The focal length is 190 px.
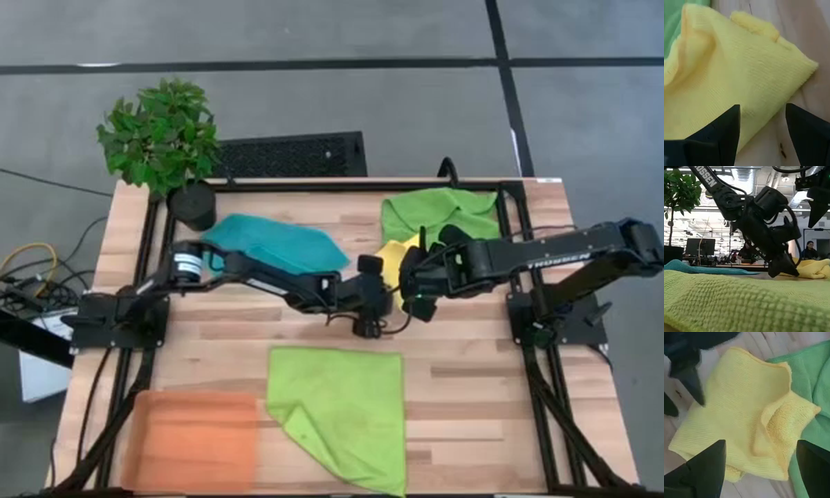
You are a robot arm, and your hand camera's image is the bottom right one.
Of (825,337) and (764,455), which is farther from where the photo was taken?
(825,337)

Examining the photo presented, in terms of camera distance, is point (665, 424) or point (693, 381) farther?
point (665, 424)

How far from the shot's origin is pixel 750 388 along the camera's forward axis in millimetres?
246

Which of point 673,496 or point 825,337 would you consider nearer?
point 673,496

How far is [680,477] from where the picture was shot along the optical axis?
6.3 centimetres

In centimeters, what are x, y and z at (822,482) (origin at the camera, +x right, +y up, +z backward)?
(3.2, -2.8, -8.0)

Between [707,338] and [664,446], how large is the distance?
0.491 feet

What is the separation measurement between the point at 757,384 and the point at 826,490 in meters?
0.186

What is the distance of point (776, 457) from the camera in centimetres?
22.7

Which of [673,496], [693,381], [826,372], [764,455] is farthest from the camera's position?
[826,372]

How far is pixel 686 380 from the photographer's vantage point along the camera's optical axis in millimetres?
174

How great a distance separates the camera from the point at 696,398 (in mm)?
201

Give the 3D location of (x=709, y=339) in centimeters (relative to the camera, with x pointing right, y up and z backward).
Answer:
(-2.7, 5.4, -13.3)

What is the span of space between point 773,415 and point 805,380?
0.294ft

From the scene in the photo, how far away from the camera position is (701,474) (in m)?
0.065

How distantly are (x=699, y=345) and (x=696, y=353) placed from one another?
0.028 metres

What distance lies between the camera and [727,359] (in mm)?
252

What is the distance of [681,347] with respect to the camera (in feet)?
0.508

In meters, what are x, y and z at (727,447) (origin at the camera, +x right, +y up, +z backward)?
(-0.023, -0.038, -0.221)

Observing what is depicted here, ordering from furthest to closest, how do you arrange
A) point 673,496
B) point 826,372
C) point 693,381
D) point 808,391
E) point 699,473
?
point 826,372 → point 808,391 → point 693,381 → point 699,473 → point 673,496

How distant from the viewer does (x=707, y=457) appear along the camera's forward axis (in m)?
0.079

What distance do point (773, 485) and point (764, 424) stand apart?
0.333ft

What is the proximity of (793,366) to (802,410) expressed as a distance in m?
0.070
